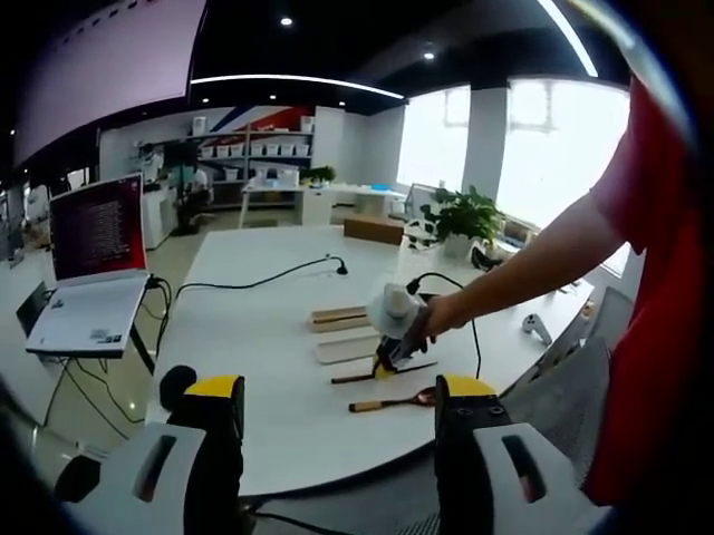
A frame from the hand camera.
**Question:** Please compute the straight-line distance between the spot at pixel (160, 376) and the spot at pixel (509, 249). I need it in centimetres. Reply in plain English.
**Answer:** The Euclidean distance from the spot at pixel (160, 376) to the spot at pixel (509, 249) measures 150 cm.

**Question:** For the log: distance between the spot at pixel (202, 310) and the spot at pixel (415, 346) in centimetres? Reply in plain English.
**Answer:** In the real scene, the spot at pixel (202, 310) and the spot at pixel (415, 346) are separated by 51 cm, point to point.

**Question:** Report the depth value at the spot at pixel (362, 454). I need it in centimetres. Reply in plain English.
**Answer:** Measured from the camera, the spot at pixel (362, 454) is 27 cm away.

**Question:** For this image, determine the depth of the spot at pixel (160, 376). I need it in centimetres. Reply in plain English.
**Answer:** From where the picture was taken, the spot at pixel (160, 376) is about 31 cm away.

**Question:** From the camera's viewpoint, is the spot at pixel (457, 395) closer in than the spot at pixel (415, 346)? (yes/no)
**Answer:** Yes.

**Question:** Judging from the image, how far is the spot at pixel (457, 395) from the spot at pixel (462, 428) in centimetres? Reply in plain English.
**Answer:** The actual distance between the spot at pixel (457, 395) and the spot at pixel (462, 428) is close to 2 cm.

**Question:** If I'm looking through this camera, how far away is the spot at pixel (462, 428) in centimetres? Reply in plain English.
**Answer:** In this image, the depth of the spot at pixel (462, 428) is roughly 6 cm.

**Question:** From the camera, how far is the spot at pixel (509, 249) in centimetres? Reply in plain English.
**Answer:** The camera is separated from the spot at pixel (509, 249) by 108 cm.

